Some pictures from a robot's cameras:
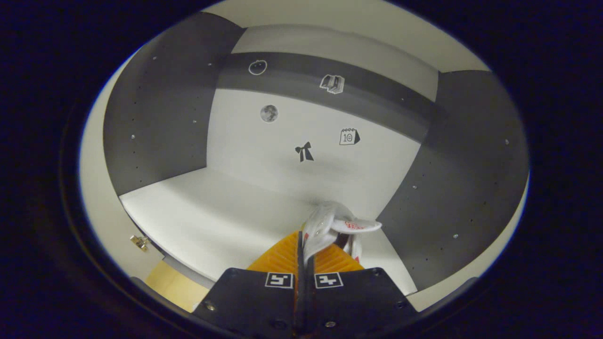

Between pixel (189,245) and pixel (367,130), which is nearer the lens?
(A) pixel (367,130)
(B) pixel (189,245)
B
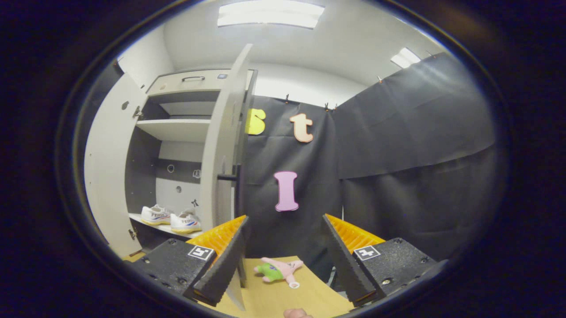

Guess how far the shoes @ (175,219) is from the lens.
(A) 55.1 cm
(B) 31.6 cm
B
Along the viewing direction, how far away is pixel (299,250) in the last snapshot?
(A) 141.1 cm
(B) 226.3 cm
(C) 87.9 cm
C
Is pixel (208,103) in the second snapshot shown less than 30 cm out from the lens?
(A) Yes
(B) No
B
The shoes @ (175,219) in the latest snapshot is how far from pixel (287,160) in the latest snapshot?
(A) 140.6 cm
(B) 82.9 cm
B
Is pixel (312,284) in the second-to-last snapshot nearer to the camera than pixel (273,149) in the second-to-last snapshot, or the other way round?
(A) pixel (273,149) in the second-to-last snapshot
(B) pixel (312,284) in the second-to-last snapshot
B
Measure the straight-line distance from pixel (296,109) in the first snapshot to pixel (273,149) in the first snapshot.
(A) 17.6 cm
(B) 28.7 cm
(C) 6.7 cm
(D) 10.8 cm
D
